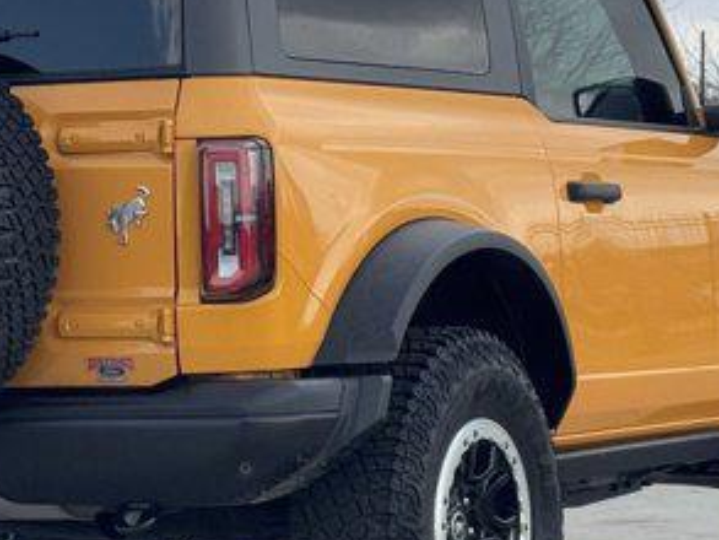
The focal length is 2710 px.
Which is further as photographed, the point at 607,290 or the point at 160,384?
the point at 607,290

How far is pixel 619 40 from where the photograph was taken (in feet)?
27.4

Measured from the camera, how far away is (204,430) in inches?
241

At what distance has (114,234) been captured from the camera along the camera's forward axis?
626 centimetres

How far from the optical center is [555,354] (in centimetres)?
730

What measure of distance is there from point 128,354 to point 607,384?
1883 mm

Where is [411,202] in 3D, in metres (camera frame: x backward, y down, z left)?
(-6.64, -0.17, -0.13)

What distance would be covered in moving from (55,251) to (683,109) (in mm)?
2934

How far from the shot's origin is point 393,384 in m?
6.53

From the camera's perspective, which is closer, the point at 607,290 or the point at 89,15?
the point at 89,15

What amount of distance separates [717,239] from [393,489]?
2312 millimetres

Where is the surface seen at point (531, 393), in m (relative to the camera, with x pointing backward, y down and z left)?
(-6.91, 0.31, -0.43)

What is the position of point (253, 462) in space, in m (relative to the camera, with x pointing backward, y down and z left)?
(-6.13, 0.43, 0.24)

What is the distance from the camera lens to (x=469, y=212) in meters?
6.89

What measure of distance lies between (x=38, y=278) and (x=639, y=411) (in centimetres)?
238

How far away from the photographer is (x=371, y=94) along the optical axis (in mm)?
6712

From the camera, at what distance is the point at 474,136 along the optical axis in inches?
278

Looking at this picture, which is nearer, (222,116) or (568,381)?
(222,116)

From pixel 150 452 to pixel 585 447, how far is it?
1935mm

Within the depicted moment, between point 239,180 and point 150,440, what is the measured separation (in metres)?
0.62

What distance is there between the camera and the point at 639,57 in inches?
332
